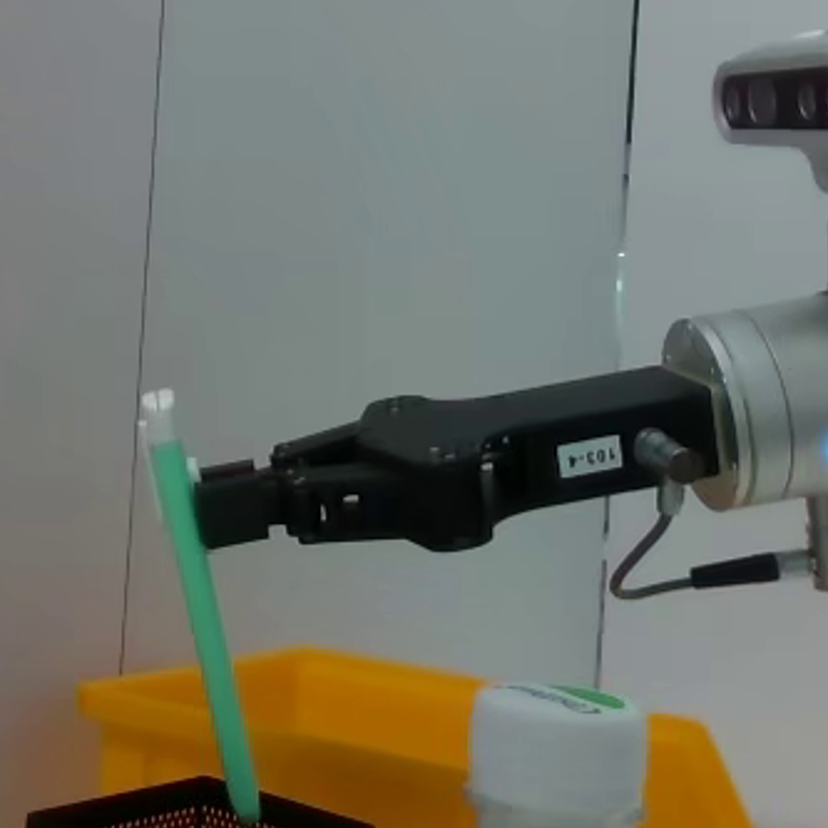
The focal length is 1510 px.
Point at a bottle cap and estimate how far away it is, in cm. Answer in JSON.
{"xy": [558, 752], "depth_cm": 26.6}
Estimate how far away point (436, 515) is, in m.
0.428
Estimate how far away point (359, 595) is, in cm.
73.6
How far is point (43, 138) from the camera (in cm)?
56.2
